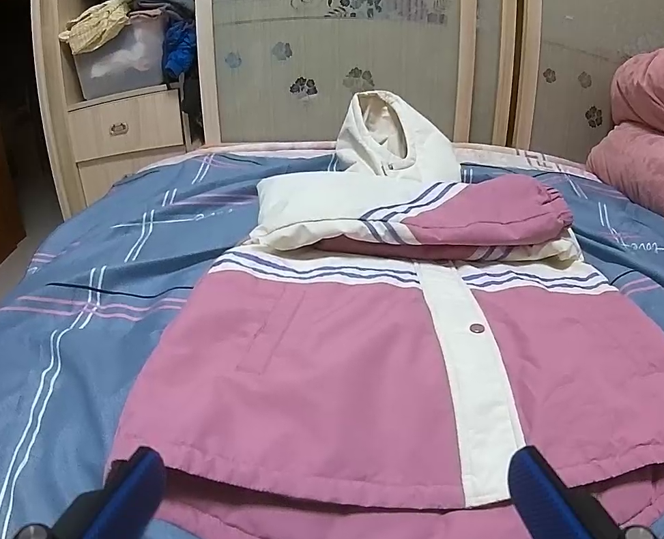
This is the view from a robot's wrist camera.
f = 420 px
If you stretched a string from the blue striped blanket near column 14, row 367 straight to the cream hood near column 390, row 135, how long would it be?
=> 74.4 cm
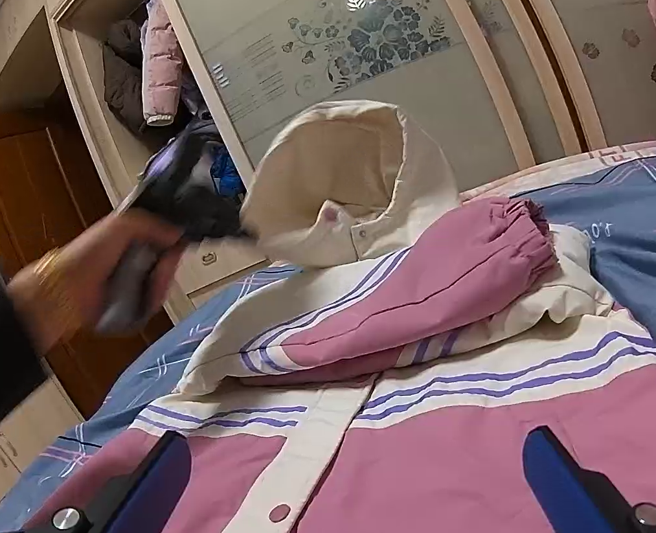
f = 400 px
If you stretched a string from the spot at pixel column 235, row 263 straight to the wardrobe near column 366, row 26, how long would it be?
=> 89.6 cm
